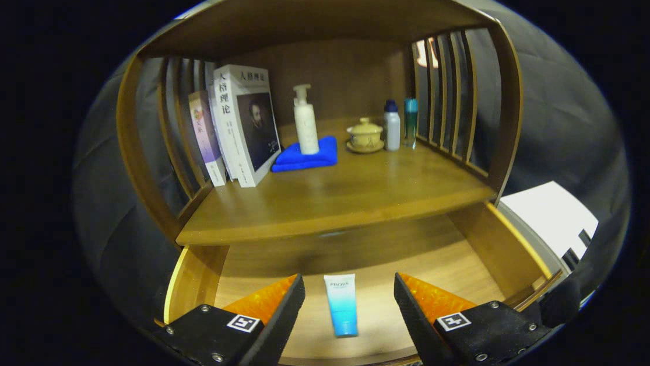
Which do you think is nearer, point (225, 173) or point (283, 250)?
point (283, 250)

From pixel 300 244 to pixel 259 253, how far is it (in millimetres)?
86

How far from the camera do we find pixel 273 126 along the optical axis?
43.7 cm

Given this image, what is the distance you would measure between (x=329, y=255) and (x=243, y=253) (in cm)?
17.4

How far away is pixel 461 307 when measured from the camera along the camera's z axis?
61 mm

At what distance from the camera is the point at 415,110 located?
15.36 inches

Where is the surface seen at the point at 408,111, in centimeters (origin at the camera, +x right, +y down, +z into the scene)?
(19.3, -20.3, 39.8)

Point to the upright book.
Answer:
(242, 125)

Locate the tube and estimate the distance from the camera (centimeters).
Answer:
(340,302), 21.6 centimeters

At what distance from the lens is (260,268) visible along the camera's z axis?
29.9 centimetres

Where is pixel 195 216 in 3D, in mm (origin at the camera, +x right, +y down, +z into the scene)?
(-235, 63, 281)

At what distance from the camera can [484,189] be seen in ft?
0.779

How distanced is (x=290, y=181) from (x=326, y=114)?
0.260 metres

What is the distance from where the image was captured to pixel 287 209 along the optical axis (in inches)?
10.70

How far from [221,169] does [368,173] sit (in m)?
0.303

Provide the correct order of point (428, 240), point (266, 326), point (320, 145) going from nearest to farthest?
point (266, 326) < point (428, 240) < point (320, 145)

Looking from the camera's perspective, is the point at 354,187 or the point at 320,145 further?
the point at 320,145

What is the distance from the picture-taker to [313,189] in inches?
12.33

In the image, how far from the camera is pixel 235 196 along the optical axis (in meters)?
0.327
